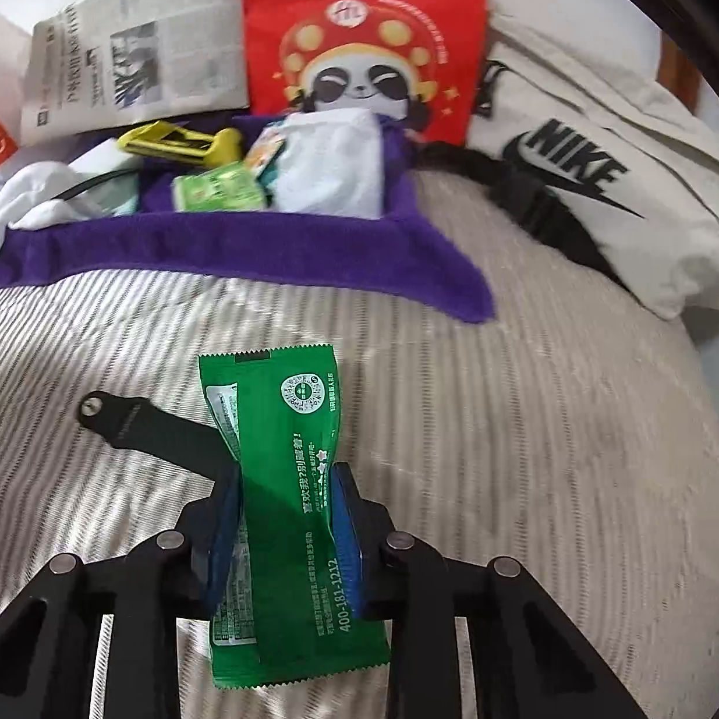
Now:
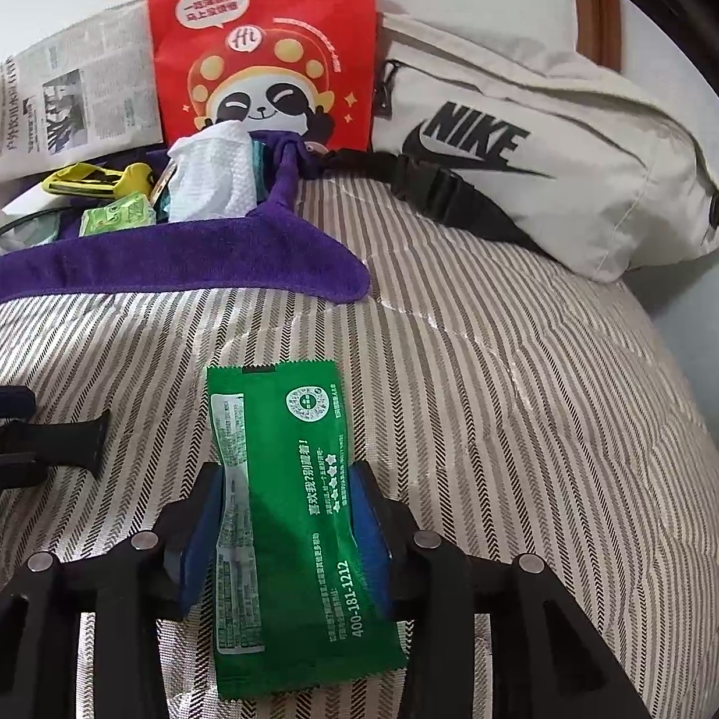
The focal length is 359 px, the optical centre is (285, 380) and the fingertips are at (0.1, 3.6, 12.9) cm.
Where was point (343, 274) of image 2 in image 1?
[474, 294]
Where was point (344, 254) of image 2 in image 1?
[477, 274]
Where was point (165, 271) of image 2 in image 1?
[290, 263]
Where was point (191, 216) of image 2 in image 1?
[314, 205]
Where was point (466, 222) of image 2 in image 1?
[555, 241]
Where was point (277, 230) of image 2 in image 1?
[418, 242]
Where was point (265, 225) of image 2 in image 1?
[406, 235]
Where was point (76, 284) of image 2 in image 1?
[177, 262]
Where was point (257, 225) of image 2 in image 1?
[397, 233]
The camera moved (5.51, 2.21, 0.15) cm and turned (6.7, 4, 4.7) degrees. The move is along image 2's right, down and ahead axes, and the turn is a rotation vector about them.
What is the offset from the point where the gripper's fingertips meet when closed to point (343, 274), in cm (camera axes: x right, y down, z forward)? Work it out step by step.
Same point in image 1: (474, 294)
Lens distortion: too large to triangulate
Estimated depth ≈ 17.9 cm
Right of the camera ≈ 3.0 cm
Down from the camera ≈ -5.5 cm
Offset = (right, down, depth) - fingertips = (3.0, -5.5, 17.9) - (0.1, 3.6, 12.9) = (2.9, -9.1, 5.0) cm
Is that point where the fingertips would close? no
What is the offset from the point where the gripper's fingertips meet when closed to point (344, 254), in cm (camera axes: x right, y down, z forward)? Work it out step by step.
Same point in image 1: (477, 274)
Lens distortion: too large to triangulate
Estimated depth ≈ 17.7 cm
Right of the camera ≈ 3.1 cm
Down from the camera ≈ -6.6 cm
Offset = (right, down, depth) - fingertips = (3.1, -6.6, 17.7) - (0.1, 3.6, 12.9) = (3.0, -10.2, 4.8) cm
Is that point where the fingertips would close? no
